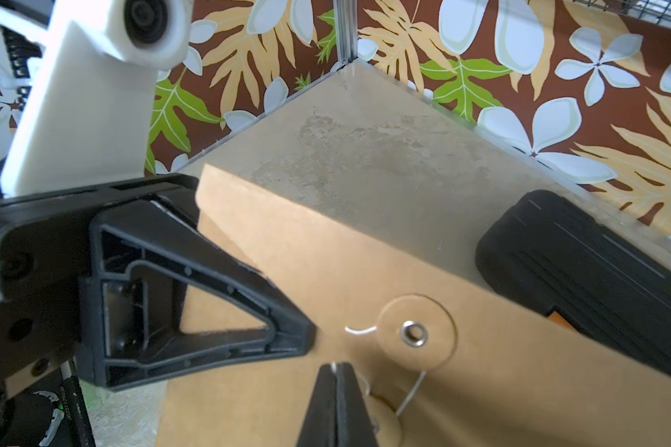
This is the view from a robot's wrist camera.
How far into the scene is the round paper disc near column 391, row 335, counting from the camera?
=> Roughly 10 centimetres from the viewpoint.
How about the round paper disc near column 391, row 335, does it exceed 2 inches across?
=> No.
